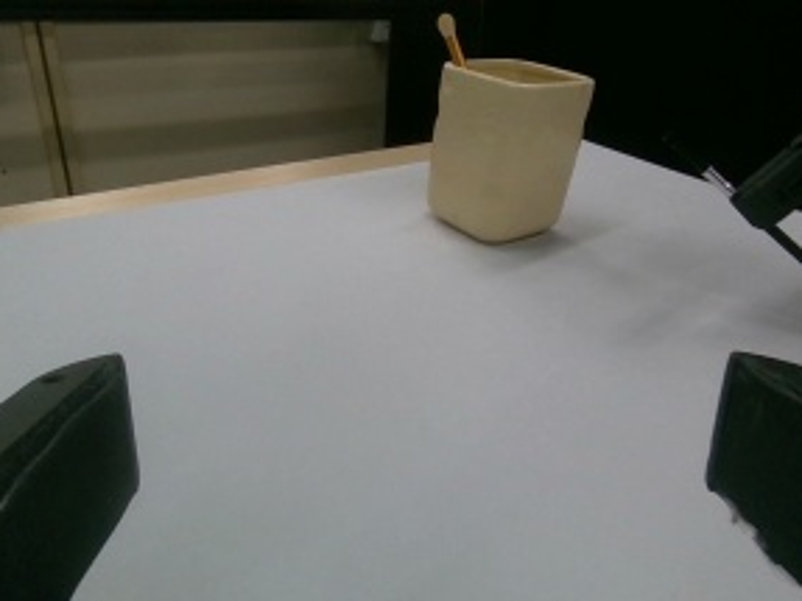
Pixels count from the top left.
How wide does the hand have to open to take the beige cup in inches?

3.9 in

